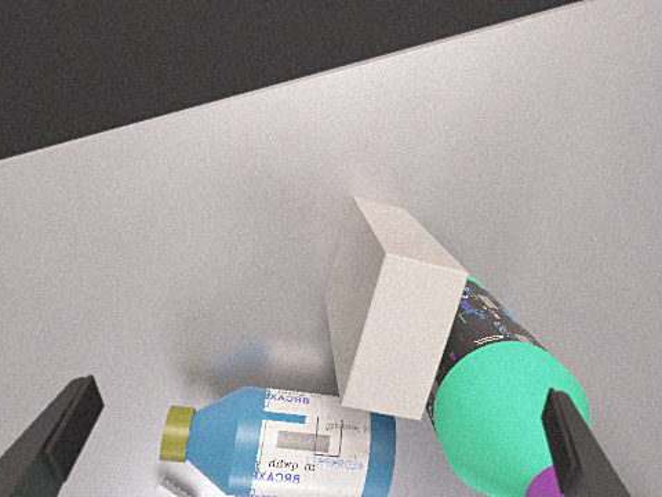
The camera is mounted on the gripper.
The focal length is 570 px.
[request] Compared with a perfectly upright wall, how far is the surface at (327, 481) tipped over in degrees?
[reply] 88
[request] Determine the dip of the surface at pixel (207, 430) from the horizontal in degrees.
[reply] 53
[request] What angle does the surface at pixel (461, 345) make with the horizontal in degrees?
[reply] 90
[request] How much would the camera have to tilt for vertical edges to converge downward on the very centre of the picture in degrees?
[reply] 15
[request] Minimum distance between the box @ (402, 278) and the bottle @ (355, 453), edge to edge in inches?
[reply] 2.0
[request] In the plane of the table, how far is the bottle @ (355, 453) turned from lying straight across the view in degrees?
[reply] 11
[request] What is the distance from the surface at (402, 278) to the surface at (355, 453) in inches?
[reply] 5.8
